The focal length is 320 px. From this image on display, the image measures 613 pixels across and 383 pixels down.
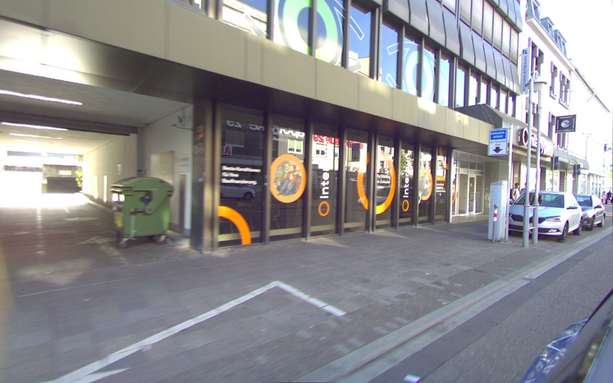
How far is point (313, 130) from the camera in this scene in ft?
26.0

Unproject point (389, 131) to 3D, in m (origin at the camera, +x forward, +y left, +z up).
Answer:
(10.07, -2.78, 1.71)

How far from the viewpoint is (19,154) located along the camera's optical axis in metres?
42.0

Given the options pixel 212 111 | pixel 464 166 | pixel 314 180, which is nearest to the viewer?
pixel 212 111

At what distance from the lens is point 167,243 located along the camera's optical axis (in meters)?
6.98

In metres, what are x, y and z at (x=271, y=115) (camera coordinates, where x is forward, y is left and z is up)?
(7.53, 0.73, 1.65)

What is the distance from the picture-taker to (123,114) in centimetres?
838

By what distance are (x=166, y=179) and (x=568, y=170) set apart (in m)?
31.1

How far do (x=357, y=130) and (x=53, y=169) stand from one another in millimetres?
33609

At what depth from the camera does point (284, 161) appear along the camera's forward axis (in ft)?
24.7

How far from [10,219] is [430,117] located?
13076 millimetres

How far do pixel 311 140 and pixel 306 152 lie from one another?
1.06 feet

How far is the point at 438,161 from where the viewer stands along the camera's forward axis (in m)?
13.3

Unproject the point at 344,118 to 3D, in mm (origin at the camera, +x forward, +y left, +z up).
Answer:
(8405, -1118, 1760)

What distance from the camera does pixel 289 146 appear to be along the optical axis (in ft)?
35.0

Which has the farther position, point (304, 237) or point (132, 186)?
point (304, 237)

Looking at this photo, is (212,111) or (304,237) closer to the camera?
(212,111)

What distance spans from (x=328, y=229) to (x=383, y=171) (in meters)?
3.27

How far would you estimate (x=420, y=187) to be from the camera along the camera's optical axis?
11.2 metres

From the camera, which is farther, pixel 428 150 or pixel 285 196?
pixel 428 150

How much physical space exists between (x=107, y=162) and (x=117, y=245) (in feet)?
33.8

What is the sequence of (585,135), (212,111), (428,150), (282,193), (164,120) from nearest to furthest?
(212,111) < (282,193) < (164,120) < (428,150) < (585,135)

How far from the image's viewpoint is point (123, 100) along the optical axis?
6824 mm
